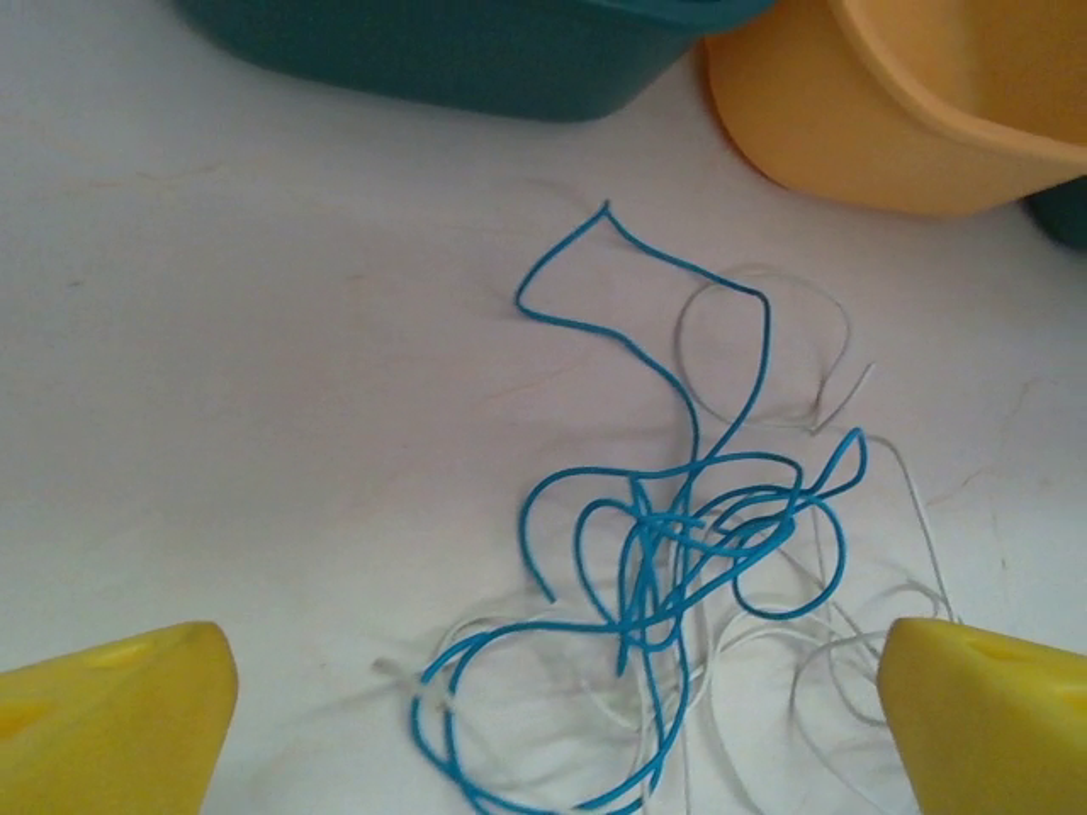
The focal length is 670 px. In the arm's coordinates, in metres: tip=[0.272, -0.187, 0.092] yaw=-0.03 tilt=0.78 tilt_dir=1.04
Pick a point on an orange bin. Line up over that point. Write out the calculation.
Orange bin: pixel (918, 119)
Where the gripper would land: (420, 615)
Gap right in the picture ≈ 0.113 m
Gap up in the picture ≈ 0.125 m
Picture right, in the arm's axes = (cos(yaw), sin(yaw)) = (cos(-0.03), sin(-0.03)) = (1.000, -0.030)
Picture up, in the arm's axes = (-sin(yaw), cos(yaw)) = (0.030, 1.000)
Move = gap right × picture right + gap up × picture up = 0.113 × (1.000, -0.030) + 0.125 × (0.030, 1.000) = (0.117, 0.122) m
Target = tip + move = (0.272, -0.187) + (0.117, 0.122) = (0.389, -0.065) m
Length of the move = √(0.117² + 0.122²) = 0.169 m
Lined up before the move (within 0.02 m)? 0.169 ≥ 0.02, so no
